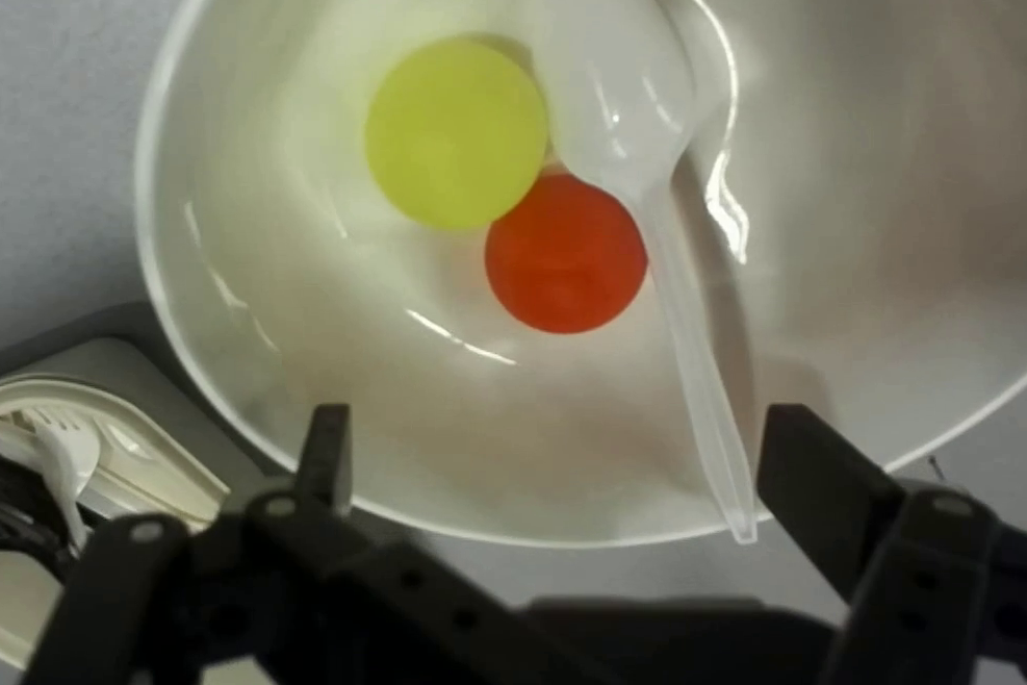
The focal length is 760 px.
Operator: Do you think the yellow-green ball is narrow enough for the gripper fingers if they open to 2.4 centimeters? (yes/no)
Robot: no
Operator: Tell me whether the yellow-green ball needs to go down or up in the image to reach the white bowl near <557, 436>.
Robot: down
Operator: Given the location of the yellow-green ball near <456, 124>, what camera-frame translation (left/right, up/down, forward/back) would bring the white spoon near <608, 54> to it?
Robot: left: 3.3 centimeters / down: 1.4 centimeters / forward: 0.6 centimeters
